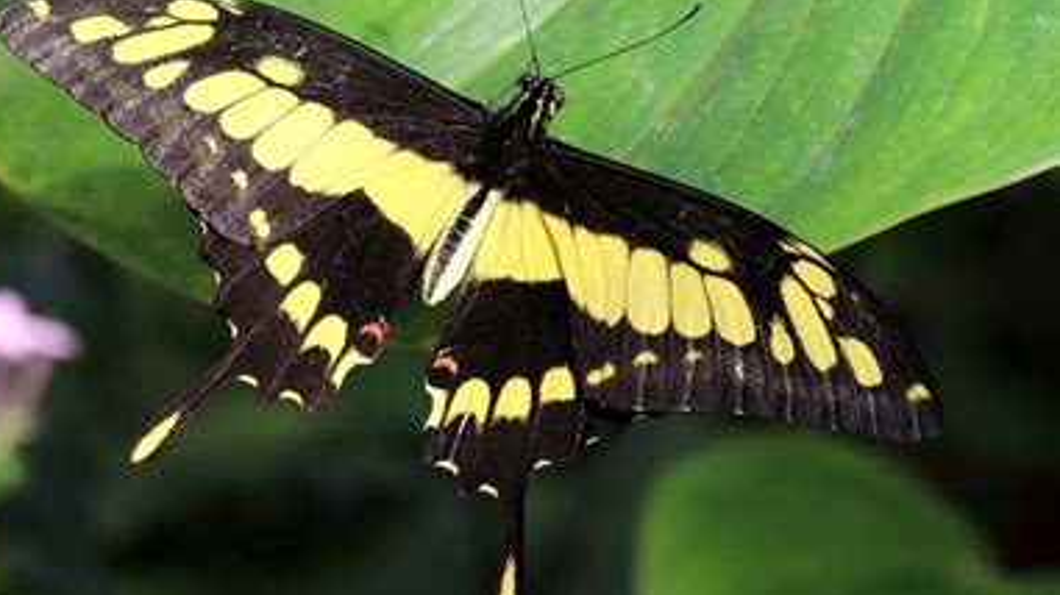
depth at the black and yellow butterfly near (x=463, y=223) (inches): 15
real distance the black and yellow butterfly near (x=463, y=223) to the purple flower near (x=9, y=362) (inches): 6
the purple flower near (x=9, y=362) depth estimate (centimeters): 50
